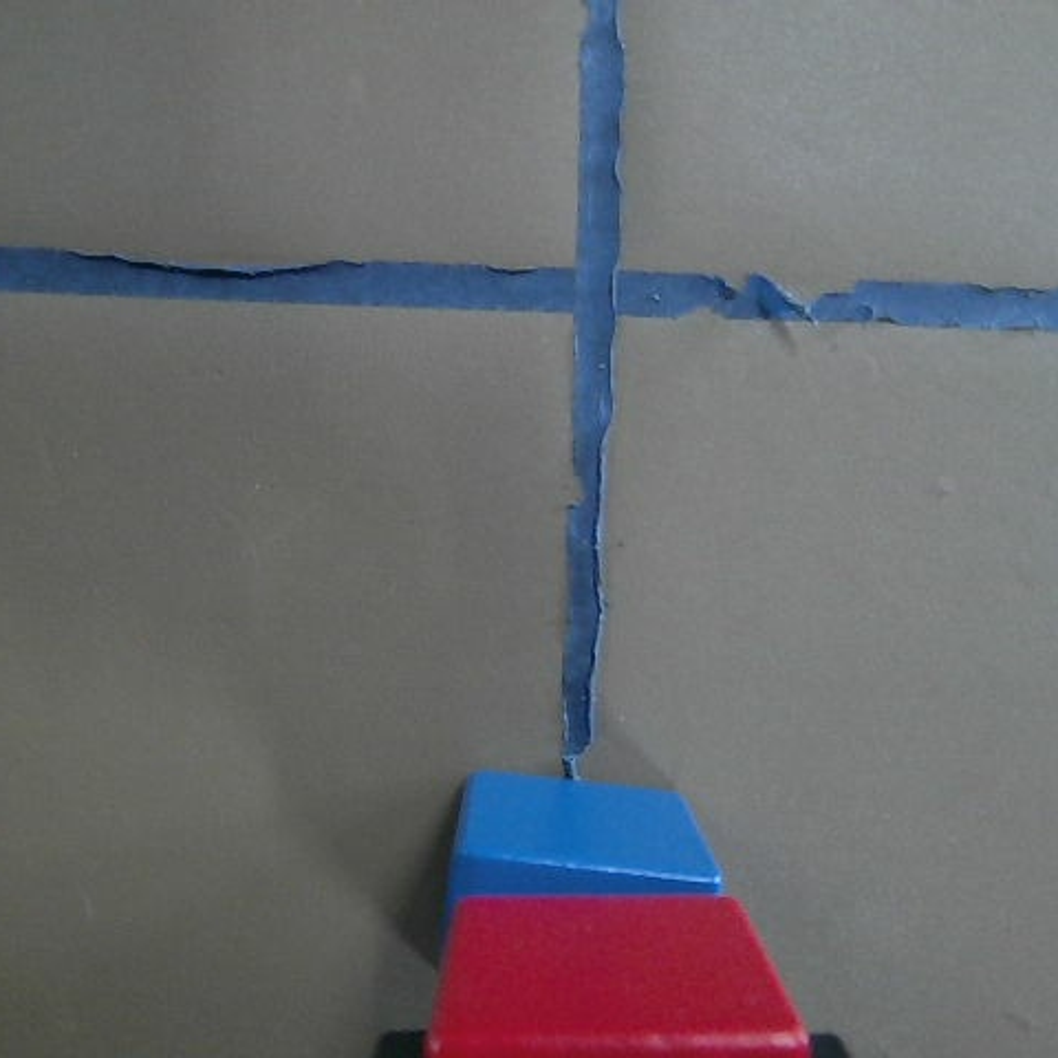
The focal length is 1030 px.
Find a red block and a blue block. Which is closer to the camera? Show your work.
Red block: at (549, 975), depth ≈ 14.9 cm
Blue block: at (534, 836), depth ≈ 19.8 cm
Compare the depths: 14.9 < 19.8
Closer: red block
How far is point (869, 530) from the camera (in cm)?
23.7
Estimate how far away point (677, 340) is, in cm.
23.3
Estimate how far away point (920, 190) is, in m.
0.233
